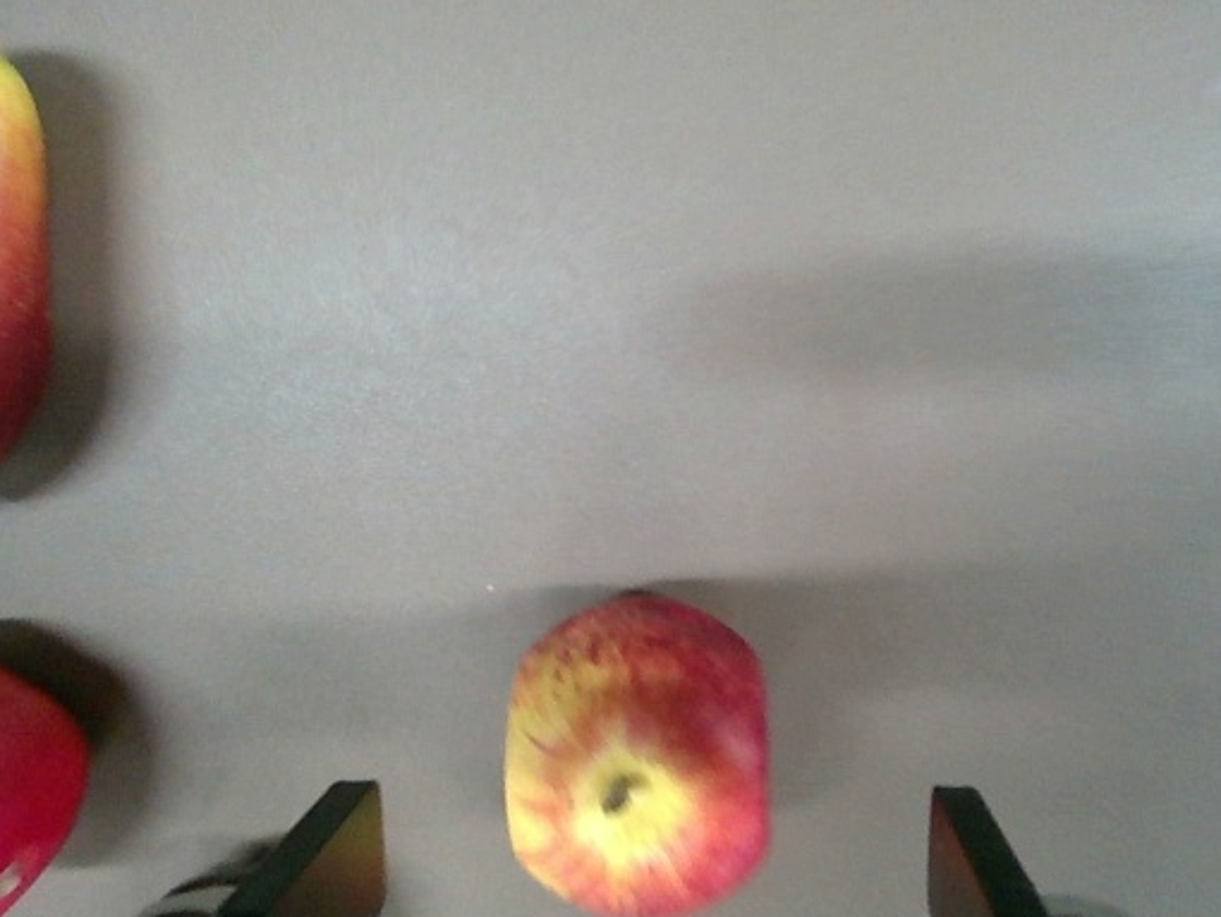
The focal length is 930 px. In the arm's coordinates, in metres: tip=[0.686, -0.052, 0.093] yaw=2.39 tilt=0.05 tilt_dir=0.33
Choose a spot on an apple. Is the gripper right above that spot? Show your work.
Apple: pixel (638, 755)
Going straight down, the gripper lands at: (670, 750)
Gap right in the picture ≈ -0.007 m
Gap up in the picture ≈ -0.001 m
Picture right, in the arm's axes = (cos(yaw), sin(yaw)) = (cos(2.39), sin(2.39)) = (-0.731, 0.683)
Picture up, in the arm's axes = (-sin(yaw), cos(yaw)) = (-0.683, -0.731)
Move = gap right × picture right + gap up × picture up = -0.007 × (-0.731, 0.683) + (-0.001) × (-0.683, -0.731) = (0.006, -0.004) m
Target = tip + move = (0.686, -0.052) + (0.006, -0.004) = (0.692, -0.056) m
Length of the move = √(0.006² + (-0.004)²) = 0.007 m
Lined up (within 0.02 m)? 0.007 < 0.02, so yes
